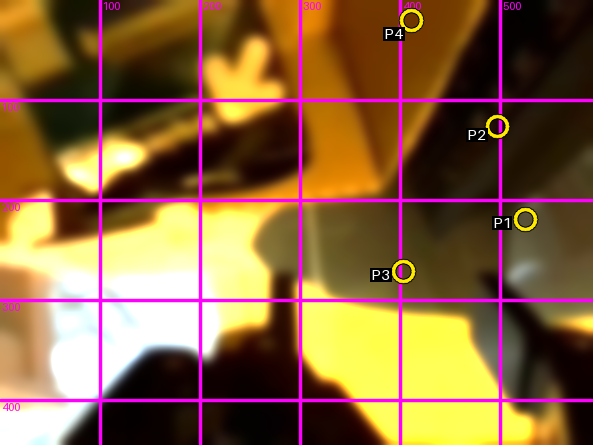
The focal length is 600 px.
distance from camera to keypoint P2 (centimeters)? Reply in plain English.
Somewhere near 23.5 centimeters.
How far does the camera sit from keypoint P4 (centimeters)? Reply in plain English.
Its depth is about 24.3 centimeters.
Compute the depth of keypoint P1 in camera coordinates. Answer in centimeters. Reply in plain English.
I'd estimate 29.3 centimeters.
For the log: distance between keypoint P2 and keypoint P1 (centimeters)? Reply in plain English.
That's roughly 7.6 centimeters.
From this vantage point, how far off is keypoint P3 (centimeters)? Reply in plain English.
Its depth is about 36.8 centimeters.
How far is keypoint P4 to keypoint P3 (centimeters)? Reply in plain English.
Estimated: 16.8 centimeters.
